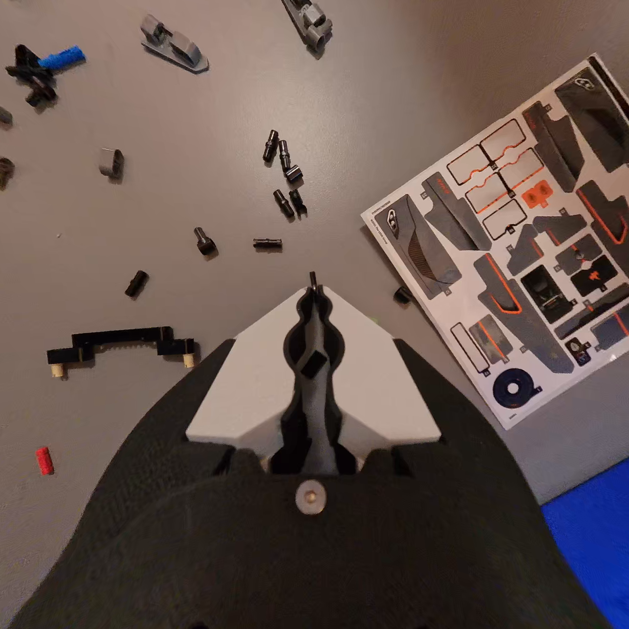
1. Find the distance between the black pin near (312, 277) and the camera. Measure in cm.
about 15.3 cm
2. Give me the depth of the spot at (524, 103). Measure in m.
about 0.150 m
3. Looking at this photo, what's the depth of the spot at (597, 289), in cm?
about 15.1 cm
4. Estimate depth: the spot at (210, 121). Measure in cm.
about 15.4 cm
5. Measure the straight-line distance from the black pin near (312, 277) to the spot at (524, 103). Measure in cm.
about 15.5 cm
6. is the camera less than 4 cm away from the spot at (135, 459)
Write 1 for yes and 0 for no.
0
